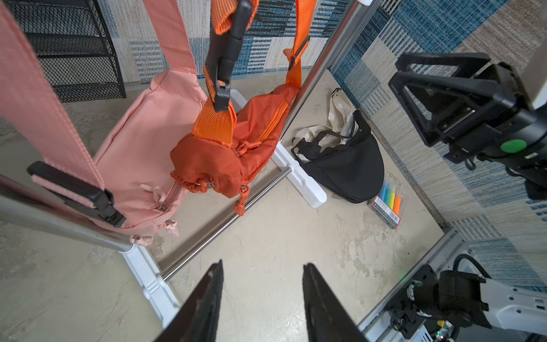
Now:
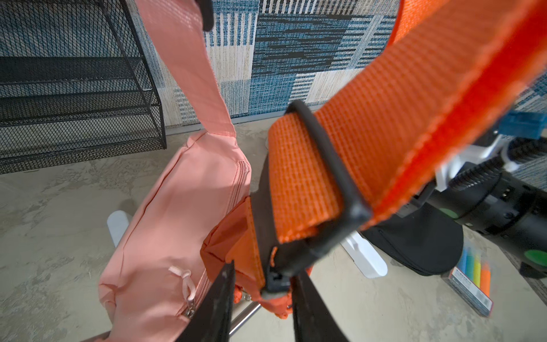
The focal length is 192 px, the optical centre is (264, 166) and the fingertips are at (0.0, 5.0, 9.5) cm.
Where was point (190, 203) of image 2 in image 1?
[155, 139]
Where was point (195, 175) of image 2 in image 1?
[159, 116]
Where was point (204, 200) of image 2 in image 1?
[169, 135]
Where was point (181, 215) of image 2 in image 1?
[147, 150]
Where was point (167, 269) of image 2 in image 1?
[138, 188]
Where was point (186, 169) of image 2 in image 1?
[150, 110]
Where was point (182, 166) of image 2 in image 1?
[147, 106]
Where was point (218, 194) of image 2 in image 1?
[182, 129]
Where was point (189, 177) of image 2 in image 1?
[153, 117]
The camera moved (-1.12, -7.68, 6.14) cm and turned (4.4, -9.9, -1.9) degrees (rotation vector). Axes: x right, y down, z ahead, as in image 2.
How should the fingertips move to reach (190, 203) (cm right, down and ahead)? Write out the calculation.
Match in image 1: (155, 139)
Lens distortion: small, but non-square pixels can throw off triangulation
Depth by eye ≈ 28.8 cm
Right of the camera ≈ -11.1 cm
Down from the camera ≈ 5.2 cm
Offset = (right, down, depth) − fingertips = (-11.1, 5.2, 28.8) − (0.0, 5.0, 9.5) = (-11.1, 0.2, 19.3) cm
Would closing now pinch that exact spot? no
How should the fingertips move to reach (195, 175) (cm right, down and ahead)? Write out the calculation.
Match in image 1: (159, 116)
Lens distortion: small, but non-square pixels can throw off triangulation
Depth by eye ≈ 29.8 cm
Right of the camera = (x − centre x) × depth ÷ focal length = (195 − 264) × 29.8 ÷ 192 = -10.7 cm
Down from the camera = (y − centre y) × depth ÷ focal length = (175 − 166) × 29.8 ÷ 192 = 1.4 cm
Offset = (right, down, depth) − fingertips = (-10.7, 1.4, 29.8) − (0.0, 5.0, 9.5) = (-10.7, -3.6, 20.3) cm
Would closing now pinch that exact spot? no
